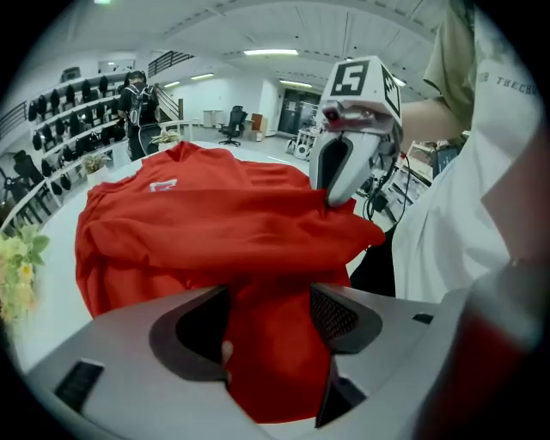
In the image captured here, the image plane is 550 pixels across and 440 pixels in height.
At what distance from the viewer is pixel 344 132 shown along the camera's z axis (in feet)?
0.466

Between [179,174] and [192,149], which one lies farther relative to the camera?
[192,149]

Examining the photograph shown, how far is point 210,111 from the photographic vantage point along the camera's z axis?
419.1cm

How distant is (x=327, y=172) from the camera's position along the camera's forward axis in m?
0.177

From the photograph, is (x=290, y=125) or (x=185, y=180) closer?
(x=185, y=180)

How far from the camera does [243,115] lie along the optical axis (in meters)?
2.937

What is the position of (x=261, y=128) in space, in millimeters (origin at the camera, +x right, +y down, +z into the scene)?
(-424, -3609, 4465)

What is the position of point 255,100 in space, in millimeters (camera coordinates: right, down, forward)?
(-632, -4492, 3831)

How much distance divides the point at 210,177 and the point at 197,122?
22.939 feet

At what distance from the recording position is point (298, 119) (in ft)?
18.927

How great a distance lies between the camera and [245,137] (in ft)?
14.567

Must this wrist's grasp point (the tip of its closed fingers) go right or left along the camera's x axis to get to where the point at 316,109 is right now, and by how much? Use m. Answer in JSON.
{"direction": "right", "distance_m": 2.277}

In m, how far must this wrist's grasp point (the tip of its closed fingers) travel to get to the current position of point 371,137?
0.180

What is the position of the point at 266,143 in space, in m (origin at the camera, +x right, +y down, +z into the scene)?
(-0.211, -2.890, 4.433)

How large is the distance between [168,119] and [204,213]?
23.606ft

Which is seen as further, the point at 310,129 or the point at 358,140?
the point at 310,129

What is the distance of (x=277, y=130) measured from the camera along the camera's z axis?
6.319 m

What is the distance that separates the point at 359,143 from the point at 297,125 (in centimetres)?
775.7

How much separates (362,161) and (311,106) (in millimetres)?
7983

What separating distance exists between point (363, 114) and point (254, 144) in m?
4.573

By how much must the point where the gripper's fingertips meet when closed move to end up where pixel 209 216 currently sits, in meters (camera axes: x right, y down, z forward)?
(-0.083, -0.058, 0.035)

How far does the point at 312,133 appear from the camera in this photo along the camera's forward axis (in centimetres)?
332.2

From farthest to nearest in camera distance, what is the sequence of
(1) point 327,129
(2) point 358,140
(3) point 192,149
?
1. (3) point 192,149
2. (1) point 327,129
3. (2) point 358,140

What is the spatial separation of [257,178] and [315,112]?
786.4 centimetres

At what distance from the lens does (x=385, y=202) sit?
206.0cm

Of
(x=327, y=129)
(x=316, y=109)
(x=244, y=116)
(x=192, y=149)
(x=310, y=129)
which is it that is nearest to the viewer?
(x=327, y=129)
